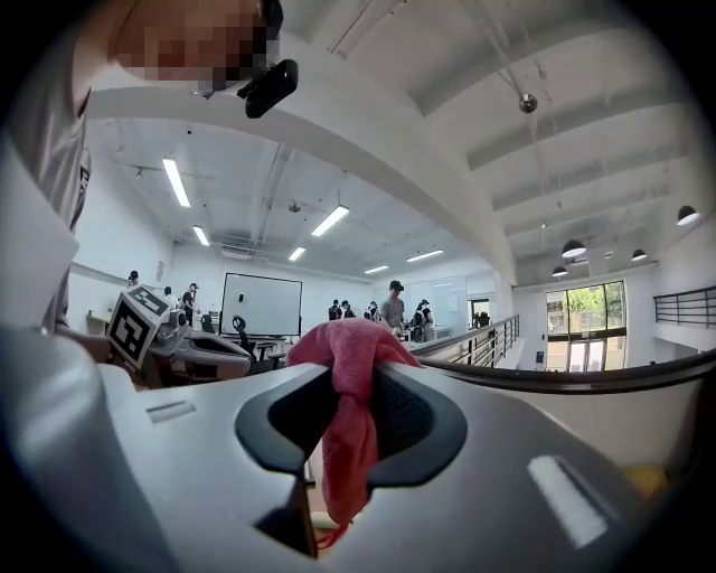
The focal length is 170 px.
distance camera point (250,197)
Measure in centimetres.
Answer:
Point (250,197) sits about 303.7 cm away.
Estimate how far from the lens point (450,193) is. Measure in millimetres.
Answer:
Close to 1564 mm.
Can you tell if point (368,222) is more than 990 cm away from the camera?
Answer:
no
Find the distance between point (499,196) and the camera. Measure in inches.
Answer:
119.6 in from the camera.
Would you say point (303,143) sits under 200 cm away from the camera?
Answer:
yes
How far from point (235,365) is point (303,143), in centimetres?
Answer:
Best guess: 109.9 cm.
